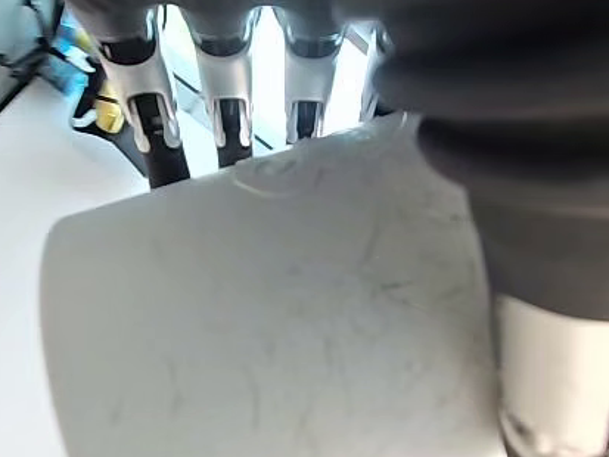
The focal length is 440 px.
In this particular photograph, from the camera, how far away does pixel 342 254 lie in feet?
0.279

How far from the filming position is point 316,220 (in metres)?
0.087

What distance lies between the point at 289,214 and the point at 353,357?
0.095ft

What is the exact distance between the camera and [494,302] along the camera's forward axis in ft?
0.235

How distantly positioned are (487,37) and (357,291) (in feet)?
0.158

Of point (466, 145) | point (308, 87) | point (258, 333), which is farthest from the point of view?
point (308, 87)

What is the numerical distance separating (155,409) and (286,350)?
2.4cm

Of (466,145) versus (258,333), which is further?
(258,333)

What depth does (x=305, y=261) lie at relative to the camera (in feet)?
0.276

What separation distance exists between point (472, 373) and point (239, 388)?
40 millimetres

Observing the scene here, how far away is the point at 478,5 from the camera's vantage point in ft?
0.154

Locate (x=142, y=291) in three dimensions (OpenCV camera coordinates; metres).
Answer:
(-0.030, 0.011, 0.083)

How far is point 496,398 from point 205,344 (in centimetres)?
5.2

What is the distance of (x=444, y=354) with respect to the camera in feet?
0.263

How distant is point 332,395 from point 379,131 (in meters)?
0.055

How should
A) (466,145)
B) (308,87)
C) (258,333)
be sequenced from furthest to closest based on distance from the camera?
(308,87) → (258,333) → (466,145)

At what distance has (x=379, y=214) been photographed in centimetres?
8.7

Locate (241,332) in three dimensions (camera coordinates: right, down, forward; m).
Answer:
(-0.011, 0.018, 0.080)

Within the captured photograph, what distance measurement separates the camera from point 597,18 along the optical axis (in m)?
0.044

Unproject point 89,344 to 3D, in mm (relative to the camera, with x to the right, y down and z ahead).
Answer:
(-38, 20, 80)

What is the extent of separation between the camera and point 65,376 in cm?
7.7

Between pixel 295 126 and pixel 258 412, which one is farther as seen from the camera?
pixel 295 126

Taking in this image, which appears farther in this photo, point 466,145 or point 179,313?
point 179,313
